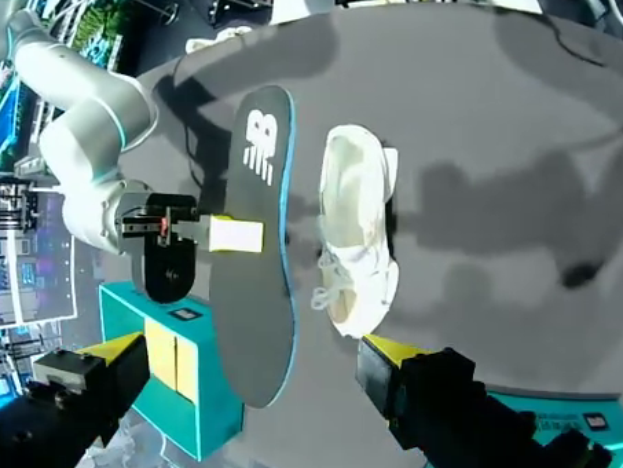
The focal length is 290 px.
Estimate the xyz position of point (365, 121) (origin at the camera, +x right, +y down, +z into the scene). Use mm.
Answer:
(88, -174, 429)

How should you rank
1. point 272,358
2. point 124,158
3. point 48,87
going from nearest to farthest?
point 272,358
point 48,87
point 124,158

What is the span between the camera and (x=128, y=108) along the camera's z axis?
1.009 ft

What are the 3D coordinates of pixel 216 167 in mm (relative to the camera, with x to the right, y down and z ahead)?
(-190, -137, 559)

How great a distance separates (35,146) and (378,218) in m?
2.42

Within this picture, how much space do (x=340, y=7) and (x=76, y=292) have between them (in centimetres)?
416.1

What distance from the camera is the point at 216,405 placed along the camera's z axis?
0.46 m

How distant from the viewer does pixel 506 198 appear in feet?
1.12

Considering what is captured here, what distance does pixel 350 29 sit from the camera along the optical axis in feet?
1.39

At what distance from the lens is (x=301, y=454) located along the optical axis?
1.589 ft

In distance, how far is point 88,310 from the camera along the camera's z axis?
2.71 meters

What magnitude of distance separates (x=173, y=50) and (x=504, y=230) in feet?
7.65

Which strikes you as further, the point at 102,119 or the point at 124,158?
the point at 124,158

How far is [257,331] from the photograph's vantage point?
215mm

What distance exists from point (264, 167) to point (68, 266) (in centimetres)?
427.1

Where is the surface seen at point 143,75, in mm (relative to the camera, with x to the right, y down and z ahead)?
(-492, -495, 685)

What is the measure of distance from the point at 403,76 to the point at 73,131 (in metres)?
0.47

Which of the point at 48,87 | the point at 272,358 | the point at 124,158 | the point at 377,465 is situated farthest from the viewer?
the point at 124,158

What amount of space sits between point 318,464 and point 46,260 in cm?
515.7

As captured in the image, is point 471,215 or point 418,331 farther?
point 418,331

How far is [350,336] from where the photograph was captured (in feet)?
1.47

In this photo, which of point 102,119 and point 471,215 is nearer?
point 102,119

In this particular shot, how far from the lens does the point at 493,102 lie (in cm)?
34.0
